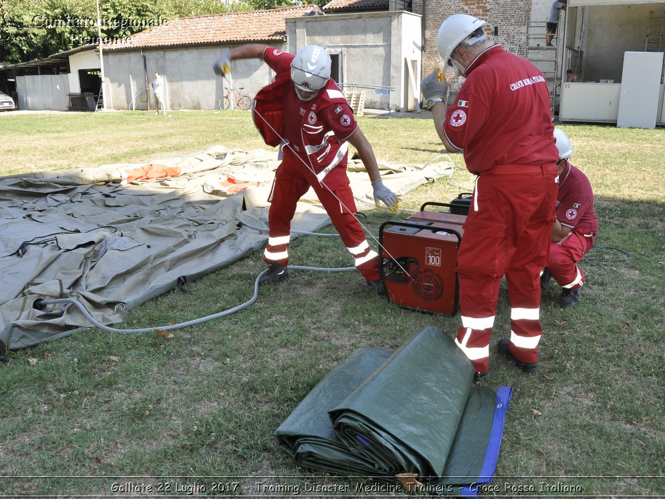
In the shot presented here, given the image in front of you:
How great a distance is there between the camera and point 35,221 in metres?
6.00

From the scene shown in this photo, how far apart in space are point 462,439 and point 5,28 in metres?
41.1

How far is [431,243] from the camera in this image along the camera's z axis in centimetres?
388

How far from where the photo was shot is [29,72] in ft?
129

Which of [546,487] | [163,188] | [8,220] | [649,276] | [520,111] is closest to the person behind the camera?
[546,487]

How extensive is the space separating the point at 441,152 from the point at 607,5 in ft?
40.4

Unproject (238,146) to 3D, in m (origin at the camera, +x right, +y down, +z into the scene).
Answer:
(-2.27, -2.50, 13.01)

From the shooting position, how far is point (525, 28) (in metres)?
22.1

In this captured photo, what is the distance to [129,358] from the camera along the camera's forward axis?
140 inches

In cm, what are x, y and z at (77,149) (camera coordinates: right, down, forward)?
(-590, -230, 1255)

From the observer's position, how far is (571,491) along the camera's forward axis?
237 centimetres

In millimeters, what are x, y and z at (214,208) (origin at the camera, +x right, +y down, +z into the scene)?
(-1450, -504, 6637)

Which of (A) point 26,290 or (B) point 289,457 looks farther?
(A) point 26,290

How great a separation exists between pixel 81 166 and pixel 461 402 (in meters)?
9.62

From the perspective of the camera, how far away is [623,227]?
6.12 metres

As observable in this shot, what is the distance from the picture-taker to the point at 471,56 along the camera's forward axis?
299 centimetres

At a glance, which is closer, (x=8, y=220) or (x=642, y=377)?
(x=642, y=377)

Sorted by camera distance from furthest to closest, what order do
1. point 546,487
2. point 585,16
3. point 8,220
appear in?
1. point 585,16
2. point 8,220
3. point 546,487

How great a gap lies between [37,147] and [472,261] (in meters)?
13.1

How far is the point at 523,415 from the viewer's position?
2890 millimetres

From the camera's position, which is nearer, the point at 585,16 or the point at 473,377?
the point at 473,377

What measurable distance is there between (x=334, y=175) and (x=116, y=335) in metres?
2.05

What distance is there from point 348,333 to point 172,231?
268 cm
